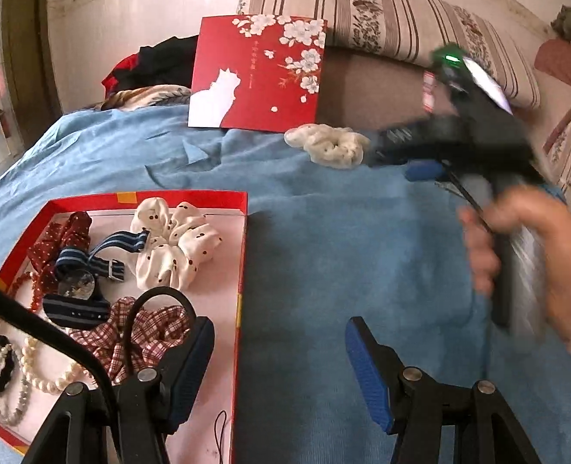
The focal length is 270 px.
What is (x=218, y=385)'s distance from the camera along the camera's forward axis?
141 mm

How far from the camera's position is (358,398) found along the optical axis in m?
0.146

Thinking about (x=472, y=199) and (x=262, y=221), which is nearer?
(x=472, y=199)

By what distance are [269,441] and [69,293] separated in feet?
0.612

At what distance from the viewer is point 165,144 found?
1.324ft

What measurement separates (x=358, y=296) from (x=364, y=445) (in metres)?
0.119

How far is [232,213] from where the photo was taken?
261mm

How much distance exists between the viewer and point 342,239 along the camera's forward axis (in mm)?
254

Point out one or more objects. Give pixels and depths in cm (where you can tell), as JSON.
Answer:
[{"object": "blue cloth", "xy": [304, 266], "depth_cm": 22.9}, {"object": "checked red scrunchie", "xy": [153, 335], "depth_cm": 13.2}, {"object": "black hair tie", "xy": [4, 374]}, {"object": "striped blue watch strap", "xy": [88, 266], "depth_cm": 17.2}, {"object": "pearl bracelet", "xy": [45, 374]}, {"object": "red tray", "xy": [235, 294]}]

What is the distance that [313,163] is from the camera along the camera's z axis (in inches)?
14.21

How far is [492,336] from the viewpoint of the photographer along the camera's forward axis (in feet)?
0.588

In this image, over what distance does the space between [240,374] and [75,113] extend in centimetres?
72.7

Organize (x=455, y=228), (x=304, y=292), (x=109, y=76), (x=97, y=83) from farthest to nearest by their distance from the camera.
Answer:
1. (x=97, y=83)
2. (x=109, y=76)
3. (x=455, y=228)
4. (x=304, y=292)

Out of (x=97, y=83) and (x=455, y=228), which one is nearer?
(x=455, y=228)

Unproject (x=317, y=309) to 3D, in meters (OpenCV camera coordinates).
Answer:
(0.025, 0.059, 0.199)

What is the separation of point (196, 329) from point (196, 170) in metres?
0.286

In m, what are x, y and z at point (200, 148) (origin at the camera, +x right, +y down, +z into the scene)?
(-0.131, -0.133, 0.386)

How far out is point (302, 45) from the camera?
383 millimetres
